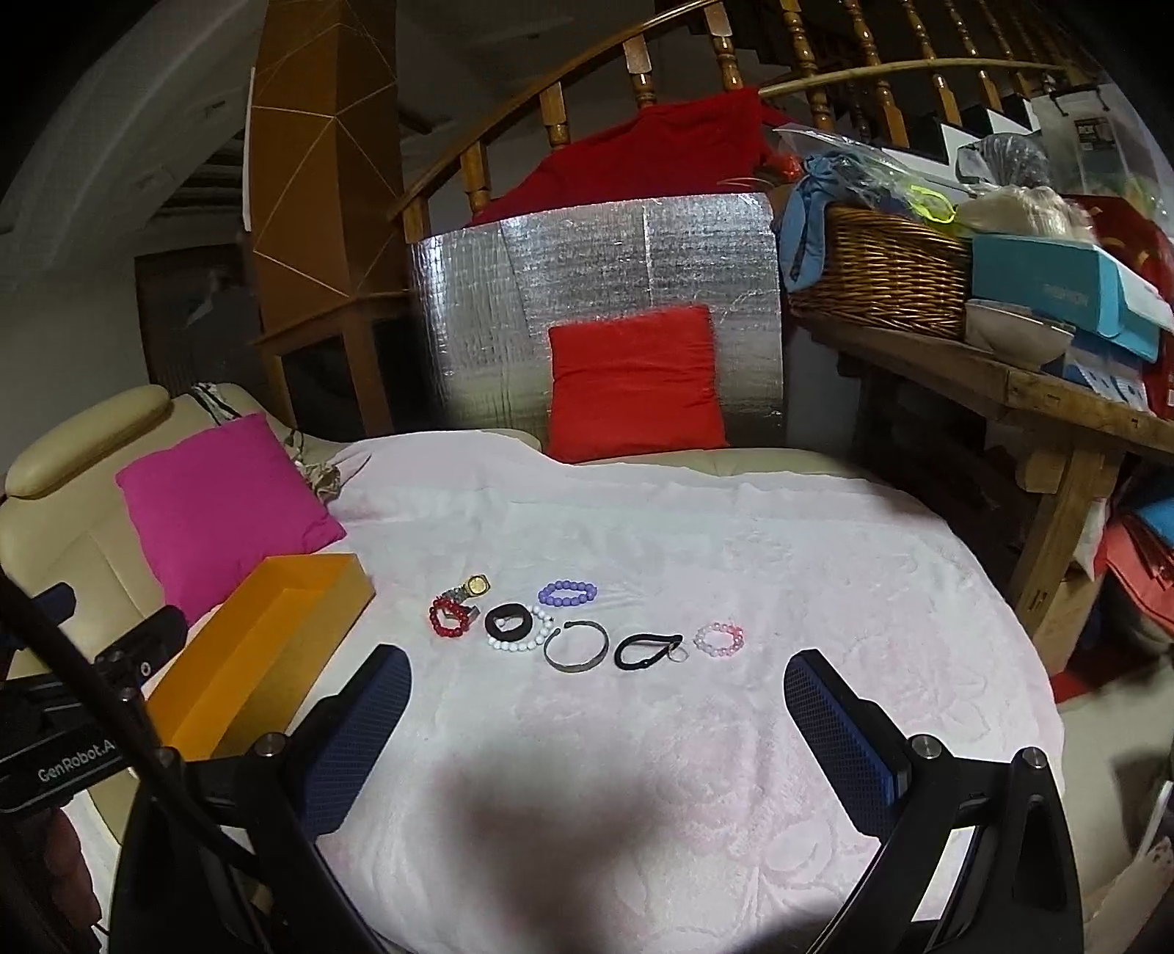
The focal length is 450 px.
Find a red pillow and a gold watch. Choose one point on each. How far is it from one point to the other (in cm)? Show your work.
Red pillow: pixel (635, 381), depth ≈ 100.8 cm
Gold watch: pixel (472, 585), depth ≈ 53.4 cm
Difference in the image plane ≈ 46.5 cm
Depth difference = 100.8 − 53.4 = 47.4 cm
Distance = √(difference in the image plane² + depth difference²) = √(46.5² + 47.4²) = 66.4 cm
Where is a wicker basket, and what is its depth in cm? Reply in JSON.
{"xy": [887, 272], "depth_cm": 55.2}
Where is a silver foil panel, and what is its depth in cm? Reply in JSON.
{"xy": [588, 264], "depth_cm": 102.8}
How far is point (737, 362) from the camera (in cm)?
108.7
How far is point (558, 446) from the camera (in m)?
1.011
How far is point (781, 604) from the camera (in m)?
0.437
